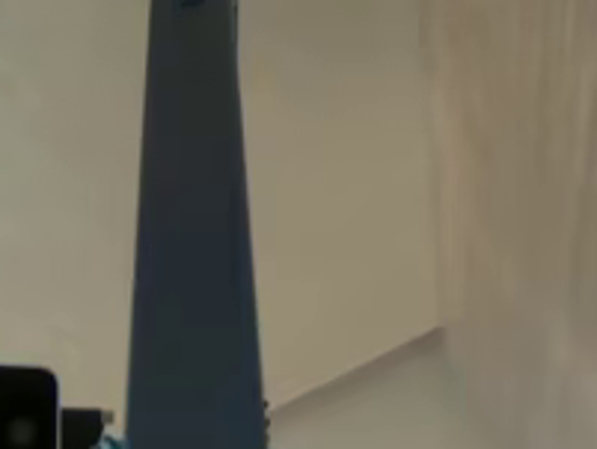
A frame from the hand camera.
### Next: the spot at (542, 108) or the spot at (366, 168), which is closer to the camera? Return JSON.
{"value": "spot at (542, 108)"}

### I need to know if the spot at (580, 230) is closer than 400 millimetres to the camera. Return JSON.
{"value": false}

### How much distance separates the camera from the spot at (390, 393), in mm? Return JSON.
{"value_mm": 1063}

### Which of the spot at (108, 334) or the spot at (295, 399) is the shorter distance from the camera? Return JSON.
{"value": "spot at (108, 334)"}

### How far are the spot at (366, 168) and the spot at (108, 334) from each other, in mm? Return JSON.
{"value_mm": 238}

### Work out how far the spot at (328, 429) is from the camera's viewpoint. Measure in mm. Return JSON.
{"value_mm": 1051}

